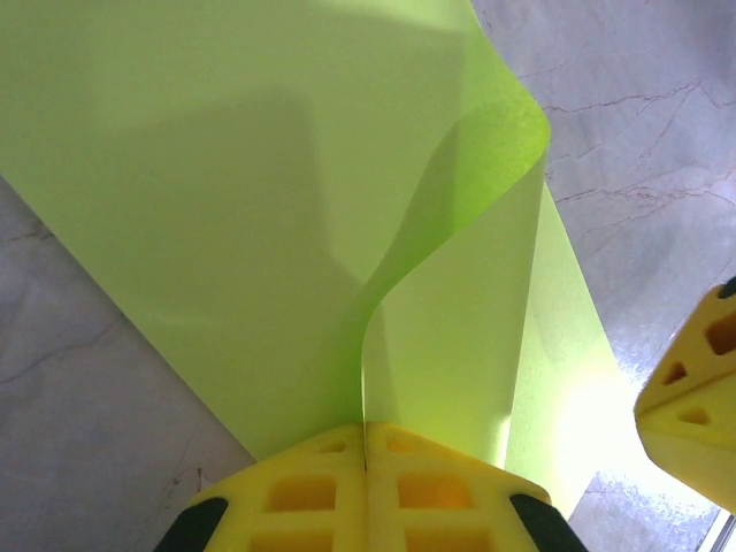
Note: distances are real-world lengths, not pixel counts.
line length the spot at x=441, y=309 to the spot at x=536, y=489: 44 mm
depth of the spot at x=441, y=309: 101 mm
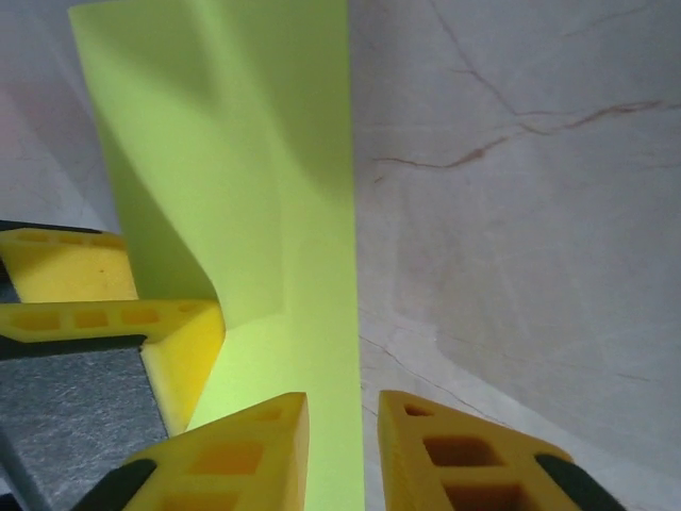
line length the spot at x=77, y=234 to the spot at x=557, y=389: 168 mm
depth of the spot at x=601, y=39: 65 mm
